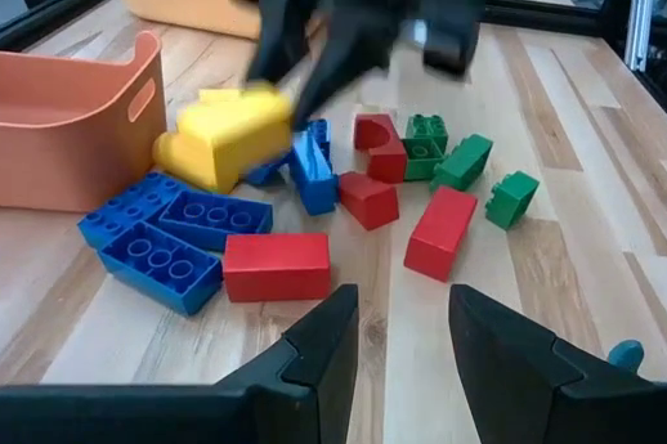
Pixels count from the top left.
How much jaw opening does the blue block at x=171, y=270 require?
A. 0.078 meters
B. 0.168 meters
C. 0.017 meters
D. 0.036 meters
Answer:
D
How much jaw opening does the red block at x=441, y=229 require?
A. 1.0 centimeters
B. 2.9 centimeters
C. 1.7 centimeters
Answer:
B
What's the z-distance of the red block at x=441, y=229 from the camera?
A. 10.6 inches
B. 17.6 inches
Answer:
A
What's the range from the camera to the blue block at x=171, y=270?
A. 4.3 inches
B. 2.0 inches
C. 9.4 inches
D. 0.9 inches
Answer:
C
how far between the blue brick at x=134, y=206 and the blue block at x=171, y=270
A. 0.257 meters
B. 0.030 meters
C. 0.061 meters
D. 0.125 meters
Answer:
C
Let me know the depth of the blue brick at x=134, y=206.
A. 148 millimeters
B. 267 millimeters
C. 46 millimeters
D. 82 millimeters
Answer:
B
